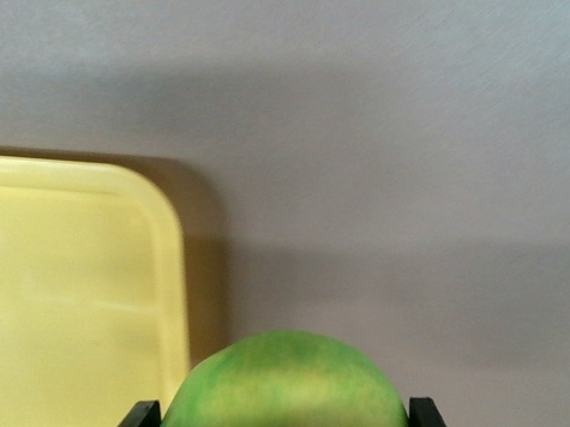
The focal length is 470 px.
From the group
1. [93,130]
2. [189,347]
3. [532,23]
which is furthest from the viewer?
[189,347]

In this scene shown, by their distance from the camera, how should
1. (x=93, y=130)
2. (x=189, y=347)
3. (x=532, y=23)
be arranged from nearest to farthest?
(x=532, y=23), (x=93, y=130), (x=189, y=347)

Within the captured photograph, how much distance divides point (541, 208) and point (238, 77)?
0.561ft

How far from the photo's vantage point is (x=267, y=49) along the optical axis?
23.4cm

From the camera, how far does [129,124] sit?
0.843ft

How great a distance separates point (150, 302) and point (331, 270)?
0.110m

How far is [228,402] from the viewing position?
122mm

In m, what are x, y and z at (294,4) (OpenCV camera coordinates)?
(0.005, -0.099, 0.225)

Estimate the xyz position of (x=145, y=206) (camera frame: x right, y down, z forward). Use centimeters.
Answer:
(-6.8, -0.3, 23.2)

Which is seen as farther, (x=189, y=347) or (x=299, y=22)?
(x=189, y=347)

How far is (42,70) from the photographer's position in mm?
255

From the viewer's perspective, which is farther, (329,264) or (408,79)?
(329,264)

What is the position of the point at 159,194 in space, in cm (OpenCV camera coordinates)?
(-6.0, -0.9, 22.9)

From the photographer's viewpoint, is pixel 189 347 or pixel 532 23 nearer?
pixel 532 23

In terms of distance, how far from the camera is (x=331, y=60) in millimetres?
230

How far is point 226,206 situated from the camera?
262 mm

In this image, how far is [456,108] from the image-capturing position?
0.746 feet

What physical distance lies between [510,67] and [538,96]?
0.065 feet

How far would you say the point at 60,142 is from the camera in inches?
10.44

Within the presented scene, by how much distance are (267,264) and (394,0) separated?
151mm

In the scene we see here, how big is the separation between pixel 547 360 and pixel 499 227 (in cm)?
9.2

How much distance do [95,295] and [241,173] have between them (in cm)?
12.0

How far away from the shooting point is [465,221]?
24.4 centimetres
